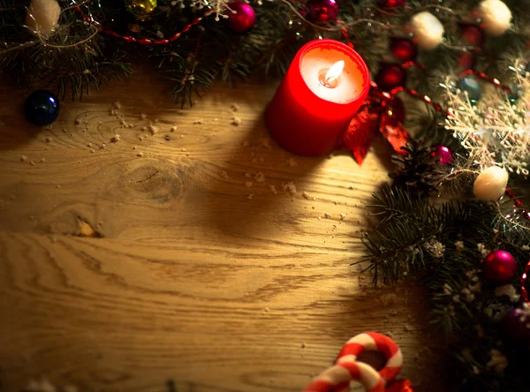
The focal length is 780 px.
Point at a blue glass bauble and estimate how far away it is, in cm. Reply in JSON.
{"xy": [41, 108], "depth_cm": 64.9}
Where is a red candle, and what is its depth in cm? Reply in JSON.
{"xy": [318, 97], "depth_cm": 64.8}
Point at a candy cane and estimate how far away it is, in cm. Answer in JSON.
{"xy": [376, 346], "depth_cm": 62.3}
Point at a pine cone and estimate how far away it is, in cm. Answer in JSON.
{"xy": [415, 167], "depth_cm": 68.4}
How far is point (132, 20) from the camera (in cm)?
69.0
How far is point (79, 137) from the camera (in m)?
0.665
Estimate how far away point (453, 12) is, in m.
0.742
